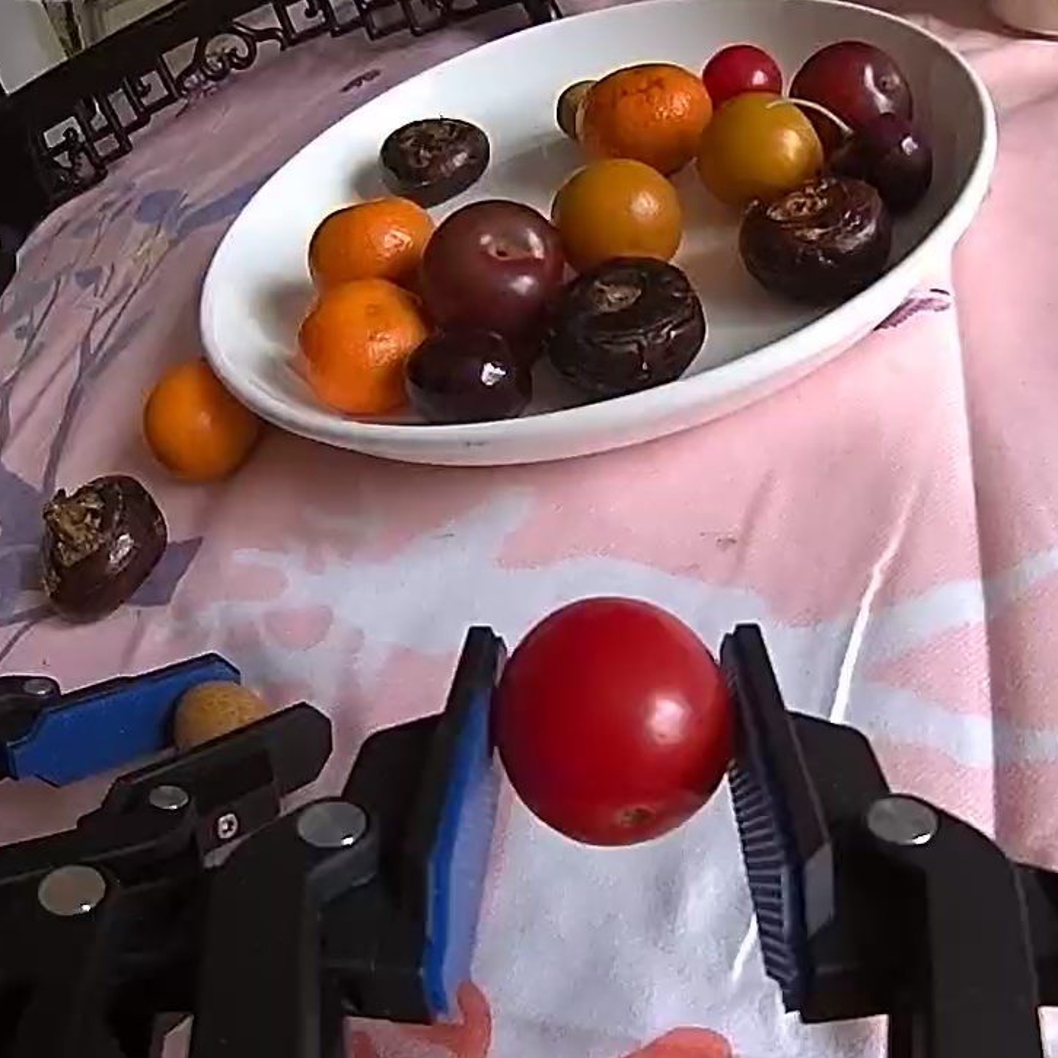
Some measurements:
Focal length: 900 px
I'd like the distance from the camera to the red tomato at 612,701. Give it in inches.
Maybe 3.9in.
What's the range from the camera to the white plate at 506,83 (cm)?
The white plate at 506,83 sits about 35.6cm away.
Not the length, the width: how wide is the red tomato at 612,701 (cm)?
About 2.9cm, judging by the image.
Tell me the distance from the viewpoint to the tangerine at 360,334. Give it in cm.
22.4cm, roughly.
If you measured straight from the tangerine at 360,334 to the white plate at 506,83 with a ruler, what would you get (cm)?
Around 17.9cm, point to point.
